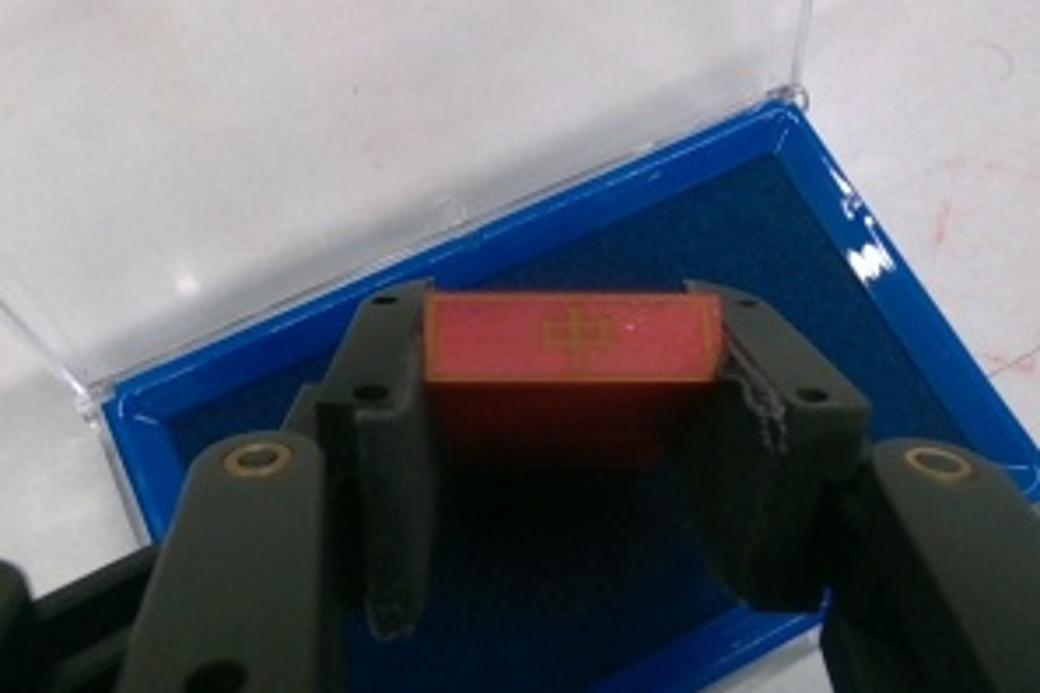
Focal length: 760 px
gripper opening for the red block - 35 mm
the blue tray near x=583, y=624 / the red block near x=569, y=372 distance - 42 mm
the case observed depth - 151 mm
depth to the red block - 93 mm
